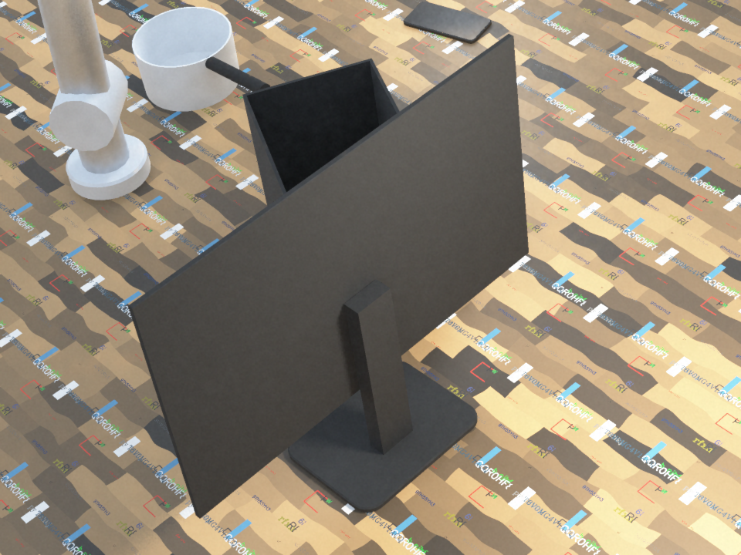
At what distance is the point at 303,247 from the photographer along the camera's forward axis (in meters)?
1.836

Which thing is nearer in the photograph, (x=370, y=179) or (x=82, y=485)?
(x=370, y=179)

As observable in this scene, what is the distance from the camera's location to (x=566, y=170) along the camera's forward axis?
2484 mm

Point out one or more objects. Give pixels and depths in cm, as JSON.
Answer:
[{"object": "phone", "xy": [448, 22], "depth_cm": 278.2}]

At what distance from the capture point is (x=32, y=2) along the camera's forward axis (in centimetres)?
299.8

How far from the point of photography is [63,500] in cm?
213.6

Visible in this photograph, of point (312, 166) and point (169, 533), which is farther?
point (312, 166)

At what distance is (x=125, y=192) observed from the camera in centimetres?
256.0

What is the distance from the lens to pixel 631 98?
101.95 inches

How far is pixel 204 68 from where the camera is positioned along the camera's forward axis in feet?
8.704

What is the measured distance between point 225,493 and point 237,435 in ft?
0.279

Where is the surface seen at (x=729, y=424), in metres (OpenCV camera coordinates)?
(0.469, 0.192, 2.093)

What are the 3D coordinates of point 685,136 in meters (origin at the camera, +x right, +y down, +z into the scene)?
(0.493, -0.220, 2.507)

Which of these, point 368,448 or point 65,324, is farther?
point 65,324

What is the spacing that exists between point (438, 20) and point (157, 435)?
3.215ft

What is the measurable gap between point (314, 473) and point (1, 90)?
108.2 centimetres

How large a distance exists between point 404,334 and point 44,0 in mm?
752

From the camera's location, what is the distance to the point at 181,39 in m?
2.797
